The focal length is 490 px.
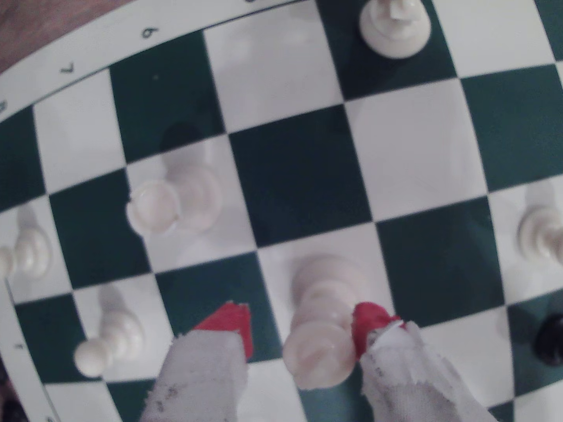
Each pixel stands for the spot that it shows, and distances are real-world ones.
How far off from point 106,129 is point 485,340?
5.86 inches

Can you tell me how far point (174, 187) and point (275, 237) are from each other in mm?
42

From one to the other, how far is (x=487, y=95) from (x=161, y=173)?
4.30 inches

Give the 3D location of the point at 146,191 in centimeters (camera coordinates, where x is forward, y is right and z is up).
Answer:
(12.2, -3.6, 0.5)

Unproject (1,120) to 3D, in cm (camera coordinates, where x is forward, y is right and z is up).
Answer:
(16.5, -11.9, 3.9)

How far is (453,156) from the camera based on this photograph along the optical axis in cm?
14.1

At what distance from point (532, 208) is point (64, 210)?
164 mm

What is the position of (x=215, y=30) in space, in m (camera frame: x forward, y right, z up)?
(0.149, -0.022, 0.060)

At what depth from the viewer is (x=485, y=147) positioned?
14.0 cm

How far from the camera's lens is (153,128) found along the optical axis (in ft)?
0.507

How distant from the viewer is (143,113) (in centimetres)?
15.5

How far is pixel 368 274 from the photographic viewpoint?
0.487ft

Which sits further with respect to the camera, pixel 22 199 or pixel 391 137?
pixel 22 199

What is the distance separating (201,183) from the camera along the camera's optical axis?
14.2 centimetres

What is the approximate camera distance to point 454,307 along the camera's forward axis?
14.5 centimetres

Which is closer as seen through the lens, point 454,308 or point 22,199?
point 454,308

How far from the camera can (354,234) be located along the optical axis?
0.148m

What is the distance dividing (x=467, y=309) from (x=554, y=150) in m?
0.061

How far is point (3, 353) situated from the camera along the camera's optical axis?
0.175 m

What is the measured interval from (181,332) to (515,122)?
0.132 metres
